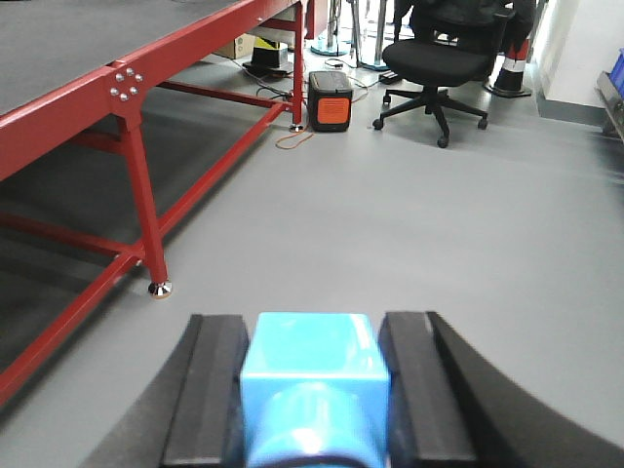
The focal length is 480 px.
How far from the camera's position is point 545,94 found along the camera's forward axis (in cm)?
286.3

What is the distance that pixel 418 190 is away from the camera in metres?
2.205

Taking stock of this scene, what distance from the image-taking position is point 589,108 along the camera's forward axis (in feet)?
9.090

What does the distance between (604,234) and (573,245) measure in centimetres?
17.5

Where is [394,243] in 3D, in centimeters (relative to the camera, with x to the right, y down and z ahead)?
(33.7, 9.7, 189.4)

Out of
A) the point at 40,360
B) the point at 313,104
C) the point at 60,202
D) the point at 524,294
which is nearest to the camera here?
the point at 40,360

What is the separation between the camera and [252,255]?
1807mm

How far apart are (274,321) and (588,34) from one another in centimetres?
304.2

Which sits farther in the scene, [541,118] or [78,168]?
[541,118]

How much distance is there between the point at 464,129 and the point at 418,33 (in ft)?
1.954

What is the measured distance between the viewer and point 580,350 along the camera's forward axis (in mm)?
1512

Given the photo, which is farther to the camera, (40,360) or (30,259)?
(30,259)

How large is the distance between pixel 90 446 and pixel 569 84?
2.848 metres

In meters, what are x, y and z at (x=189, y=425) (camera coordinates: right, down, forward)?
(-0.020, 0.034, 0.081)

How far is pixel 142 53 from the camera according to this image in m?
1.229

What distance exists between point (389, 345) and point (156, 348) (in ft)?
4.858

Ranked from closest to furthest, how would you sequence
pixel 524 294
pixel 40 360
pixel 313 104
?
pixel 40 360 → pixel 524 294 → pixel 313 104

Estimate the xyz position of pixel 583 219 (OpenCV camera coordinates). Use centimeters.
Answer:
(116.6, 0.5, 206.2)

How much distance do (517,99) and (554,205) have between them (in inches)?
46.77

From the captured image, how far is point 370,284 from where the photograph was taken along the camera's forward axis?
5.602ft

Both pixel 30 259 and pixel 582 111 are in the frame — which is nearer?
pixel 30 259

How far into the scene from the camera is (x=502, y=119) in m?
2.846

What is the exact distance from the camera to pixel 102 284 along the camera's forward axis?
1.446m
